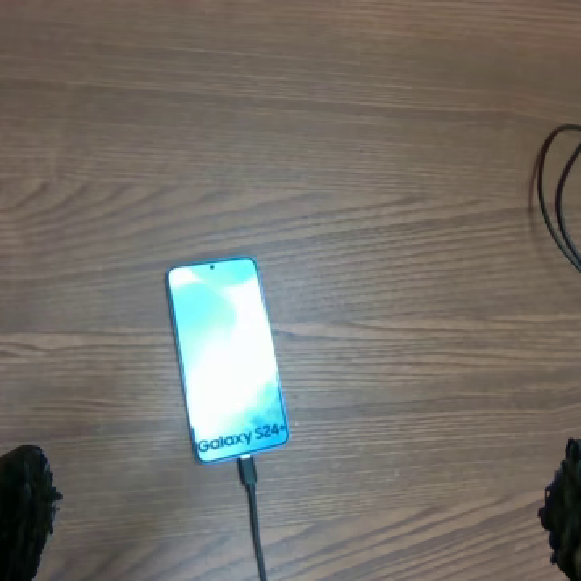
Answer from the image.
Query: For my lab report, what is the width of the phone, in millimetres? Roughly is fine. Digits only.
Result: 76
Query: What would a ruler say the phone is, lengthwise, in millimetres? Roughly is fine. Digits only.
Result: 156
